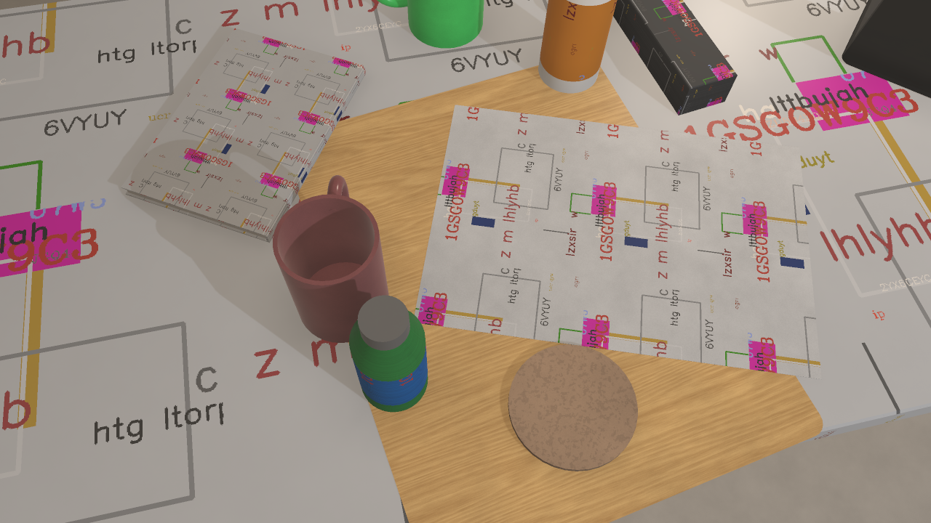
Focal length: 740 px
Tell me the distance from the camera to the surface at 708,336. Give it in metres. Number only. 0.55
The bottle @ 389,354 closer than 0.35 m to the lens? no
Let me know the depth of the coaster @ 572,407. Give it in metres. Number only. 0.51
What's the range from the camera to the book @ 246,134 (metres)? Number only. 0.62
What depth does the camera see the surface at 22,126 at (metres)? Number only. 0.63
